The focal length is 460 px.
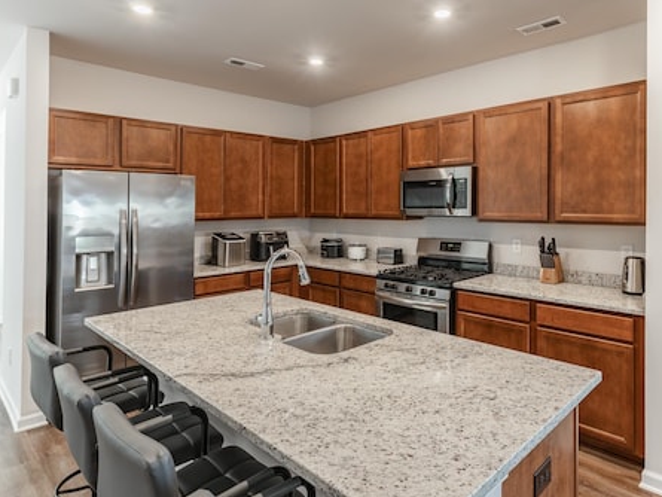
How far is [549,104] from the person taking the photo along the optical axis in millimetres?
3068

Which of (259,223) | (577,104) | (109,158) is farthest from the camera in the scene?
(259,223)

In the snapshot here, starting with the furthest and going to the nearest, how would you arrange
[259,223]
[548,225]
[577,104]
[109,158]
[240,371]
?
[259,223] > [109,158] > [548,225] > [577,104] > [240,371]

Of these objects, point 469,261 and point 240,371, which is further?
point 469,261

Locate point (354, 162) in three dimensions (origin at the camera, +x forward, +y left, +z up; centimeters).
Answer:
(469, -26, 88)

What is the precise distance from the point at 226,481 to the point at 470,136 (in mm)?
3025

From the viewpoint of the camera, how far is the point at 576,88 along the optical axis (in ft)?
10.5

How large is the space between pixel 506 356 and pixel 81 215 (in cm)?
314

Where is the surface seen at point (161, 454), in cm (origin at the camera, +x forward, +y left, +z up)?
(125, 43, -53)

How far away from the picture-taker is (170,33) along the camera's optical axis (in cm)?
344

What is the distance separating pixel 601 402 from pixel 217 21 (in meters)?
3.48

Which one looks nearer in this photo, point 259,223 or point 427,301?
point 427,301

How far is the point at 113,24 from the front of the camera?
3.32 m

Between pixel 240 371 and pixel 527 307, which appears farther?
pixel 527 307

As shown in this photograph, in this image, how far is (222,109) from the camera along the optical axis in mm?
5035

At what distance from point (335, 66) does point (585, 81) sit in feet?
6.81

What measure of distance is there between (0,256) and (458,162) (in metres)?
6.06

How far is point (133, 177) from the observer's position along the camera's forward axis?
12.4ft

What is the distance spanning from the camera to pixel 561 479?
4.89 ft

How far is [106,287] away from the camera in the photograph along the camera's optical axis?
145 inches

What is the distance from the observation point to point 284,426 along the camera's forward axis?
4.13ft

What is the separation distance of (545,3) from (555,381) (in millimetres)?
2376

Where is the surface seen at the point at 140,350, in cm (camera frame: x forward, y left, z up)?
(199, 76, -42)
